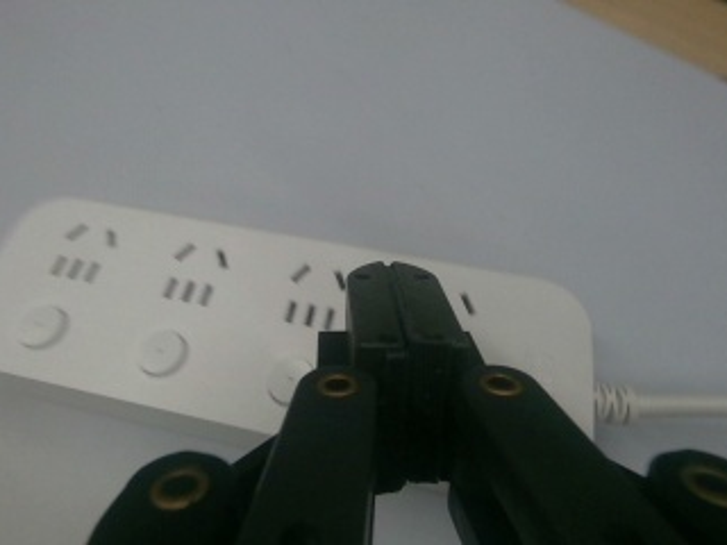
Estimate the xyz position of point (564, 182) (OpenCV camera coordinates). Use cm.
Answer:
(9.1, -4.1, 23.0)

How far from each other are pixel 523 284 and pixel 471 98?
5.08 inches

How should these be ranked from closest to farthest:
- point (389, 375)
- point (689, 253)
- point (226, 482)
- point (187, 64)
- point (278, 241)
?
point (226, 482) → point (389, 375) → point (278, 241) → point (689, 253) → point (187, 64)

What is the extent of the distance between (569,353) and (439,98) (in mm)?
154

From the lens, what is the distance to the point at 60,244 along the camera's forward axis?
0.169 meters

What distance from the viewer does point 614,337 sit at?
0.193 metres

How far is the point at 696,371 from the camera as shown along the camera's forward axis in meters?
0.188

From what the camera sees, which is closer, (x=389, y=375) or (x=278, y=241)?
(x=389, y=375)

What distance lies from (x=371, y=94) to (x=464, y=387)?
213 millimetres

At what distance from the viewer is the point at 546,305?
162 millimetres

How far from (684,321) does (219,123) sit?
8.75 inches

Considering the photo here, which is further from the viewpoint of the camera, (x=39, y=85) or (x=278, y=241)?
(x=39, y=85)

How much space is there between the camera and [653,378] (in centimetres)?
18.6

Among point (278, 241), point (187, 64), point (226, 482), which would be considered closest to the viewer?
point (226, 482)

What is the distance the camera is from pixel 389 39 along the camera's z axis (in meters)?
0.279

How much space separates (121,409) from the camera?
6.15 inches

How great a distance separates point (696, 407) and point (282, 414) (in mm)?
127

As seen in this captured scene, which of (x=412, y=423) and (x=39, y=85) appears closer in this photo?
(x=412, y=423)

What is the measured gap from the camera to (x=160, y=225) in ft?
0.571

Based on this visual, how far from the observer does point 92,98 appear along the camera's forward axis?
0.822 ft

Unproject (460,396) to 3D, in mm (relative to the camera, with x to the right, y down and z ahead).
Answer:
(14, 18, 73)

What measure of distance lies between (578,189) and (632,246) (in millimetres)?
34

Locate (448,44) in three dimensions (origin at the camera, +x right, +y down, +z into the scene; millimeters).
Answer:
(47, -128, 278)
